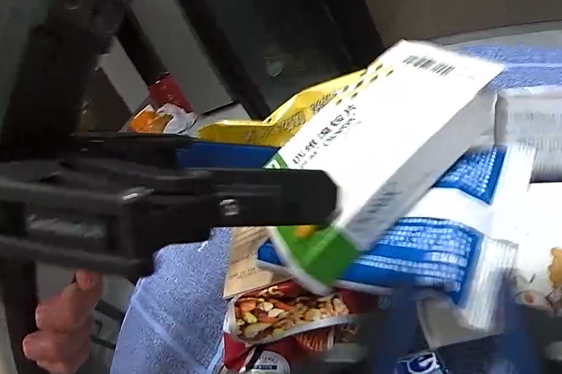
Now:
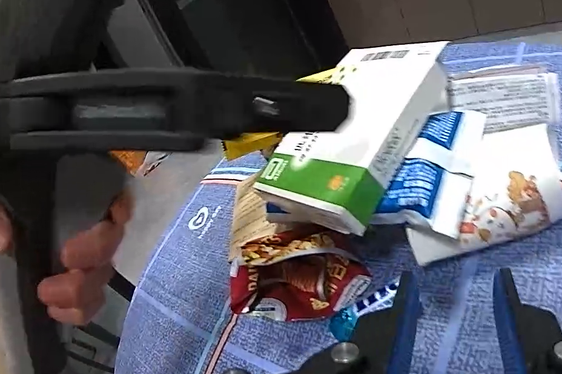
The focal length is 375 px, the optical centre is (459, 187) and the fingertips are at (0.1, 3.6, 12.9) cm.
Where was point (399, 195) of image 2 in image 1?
[423, 271]
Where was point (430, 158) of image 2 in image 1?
[464, 219]
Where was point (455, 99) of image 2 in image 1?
[508, 126]
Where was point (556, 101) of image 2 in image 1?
out of view
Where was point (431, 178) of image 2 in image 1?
[465, 250]
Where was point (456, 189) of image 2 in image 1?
[494, 264]
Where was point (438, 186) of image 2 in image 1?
[473, 260]
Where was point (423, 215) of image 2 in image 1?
[454, 301]
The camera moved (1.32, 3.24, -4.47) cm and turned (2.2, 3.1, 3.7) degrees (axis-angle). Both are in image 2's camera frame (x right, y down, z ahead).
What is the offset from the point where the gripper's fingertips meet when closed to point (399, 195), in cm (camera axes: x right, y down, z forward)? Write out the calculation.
Match in image 1: (423, 271)
Lens distortion: small
Without the rotation = (423, 271) rotated by (-2.2, -3.1, -3.7) degrees = (408, 290)
Shift in y = 290 - 195 = 95 px
Pixels from centre = 290 - 187 = 103 px
Depth = (focal length * move down - pixels from centre * move ahead) / shift = (375 * 3.24 - 103 * (-4.47)) / 95 = (1215 - (-460.41)) / 95 = 1675.41 / 95 = 17.6 cm
Right of the camera = (x - centre x) * depth / focal length = (399 - 459) * 17.6 / 375 = -2.8 cm
Down from the camera = (y - centre y) * depth / focal length = (195 - 187) * 17.6 / 375 = 0.4 cm
Offset = (right, down, depth) - fingertips = (-2.8, 0.4, 17.6) - (0.1, 3.6, 12.9) = (-2.9, -3.2, 4.7) cm
Between the fingers? no
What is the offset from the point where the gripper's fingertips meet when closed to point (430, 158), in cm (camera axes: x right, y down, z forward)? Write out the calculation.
Match in image 1: (464, 219)
Lens distortion: small
Without the rotation = (464, 219) rotated by (-2.2, -3.1, -3.7) degrees = (446, 234)
Shift in y = 234 - 158 = 76 px
Pixels from centre = 234 - 187 = 47 px
Depth = (focal length * move down - pixels from centre * move ahead) / shift = (375 * 3.24 - 47 * (-4.47)) / 76 = (1215 - (-210.09)) / 76 = 1425.09 / 76 = 18.8 cm
Right of the camera = (x - centre x) * depth / focal length = (430 - 459) * 18.8 / 375 = -1.5 cm
Down from the camera = (y - centre y) * depth / focal length = (158 - 187) * 18.8 / 375 = -1.5 cm
Offset = (right, down, depth) - fingertips = (-1.5, -1.5, 18.8) - (0.1, 3.6, 12.9) = (-1.6, -5.1, 5.9) cm
Between the fingers? no
